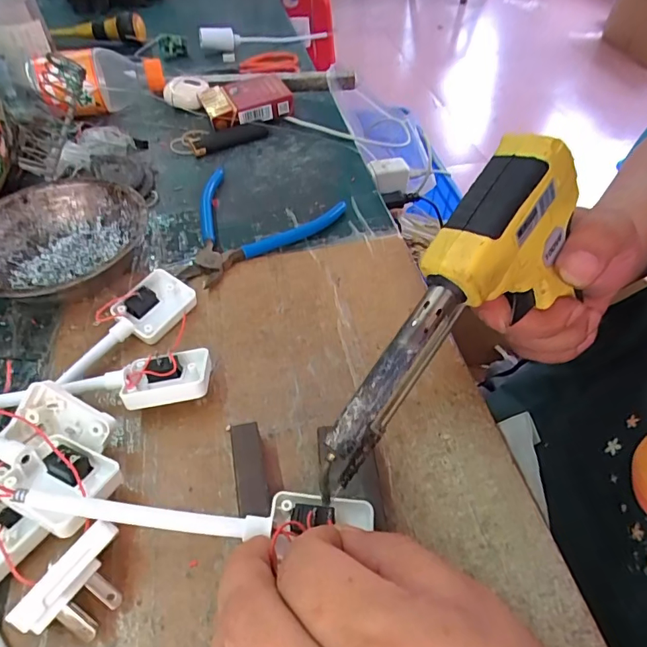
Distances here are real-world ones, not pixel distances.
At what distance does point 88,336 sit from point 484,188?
26.5 centimetres

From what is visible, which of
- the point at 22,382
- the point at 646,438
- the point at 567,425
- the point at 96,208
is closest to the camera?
the point at 646,438

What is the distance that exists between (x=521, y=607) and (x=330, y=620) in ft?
0.42

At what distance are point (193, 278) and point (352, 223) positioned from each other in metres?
0.14

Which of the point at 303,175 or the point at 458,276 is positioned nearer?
the point at 458,276

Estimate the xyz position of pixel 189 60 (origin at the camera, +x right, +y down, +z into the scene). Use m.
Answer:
(-0.191, -0.374, 0.667)

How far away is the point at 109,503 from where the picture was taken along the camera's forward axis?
8.05 inches

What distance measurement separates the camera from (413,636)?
124 mm

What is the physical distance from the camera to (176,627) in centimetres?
20.9

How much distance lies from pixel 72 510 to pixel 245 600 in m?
0.10

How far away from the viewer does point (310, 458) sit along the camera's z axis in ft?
0.86

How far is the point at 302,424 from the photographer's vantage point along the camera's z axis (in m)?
0.28

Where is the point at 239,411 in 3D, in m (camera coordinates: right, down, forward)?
(-0.050, 0.053, 0.280)

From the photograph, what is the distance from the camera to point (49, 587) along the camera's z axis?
0.618ft

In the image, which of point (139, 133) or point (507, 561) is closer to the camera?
point (507, 561)

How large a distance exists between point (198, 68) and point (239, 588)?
0.66m

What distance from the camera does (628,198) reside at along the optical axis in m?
0.32

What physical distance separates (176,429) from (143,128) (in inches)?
15.34

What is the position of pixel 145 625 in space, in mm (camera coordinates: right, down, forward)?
(-79, 135, 209)

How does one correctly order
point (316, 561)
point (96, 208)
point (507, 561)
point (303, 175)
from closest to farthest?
point (316, 561) → point (507, 561) → point (96, 208) → point (303, 175)

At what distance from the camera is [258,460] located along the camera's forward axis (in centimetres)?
24.1

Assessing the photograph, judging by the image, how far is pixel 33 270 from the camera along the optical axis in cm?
35.4

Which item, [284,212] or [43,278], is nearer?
[43,278]
